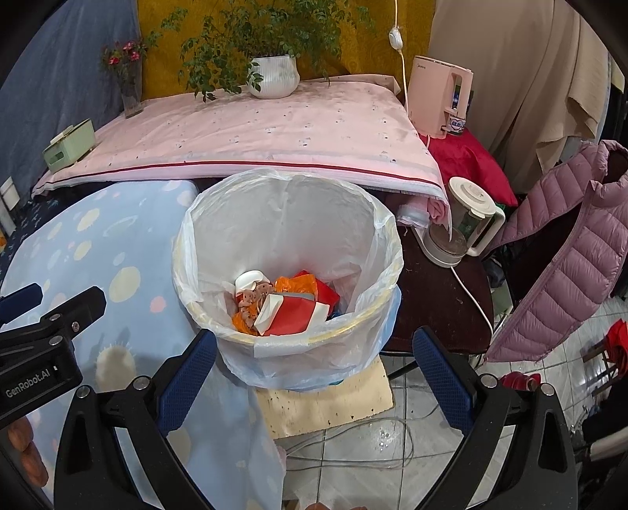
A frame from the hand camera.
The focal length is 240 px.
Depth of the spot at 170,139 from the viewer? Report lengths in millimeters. The distance between the camera and the spot at 170,139 comes out to 400 millimetres.
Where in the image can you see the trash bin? 387,251
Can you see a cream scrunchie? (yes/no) No
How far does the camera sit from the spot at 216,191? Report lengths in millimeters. Relative to the camera, the spot at 216,191 sits at a depth of 285 millimetres.
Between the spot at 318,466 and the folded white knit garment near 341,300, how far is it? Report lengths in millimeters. The camera can't see the folded white knit garment from here.
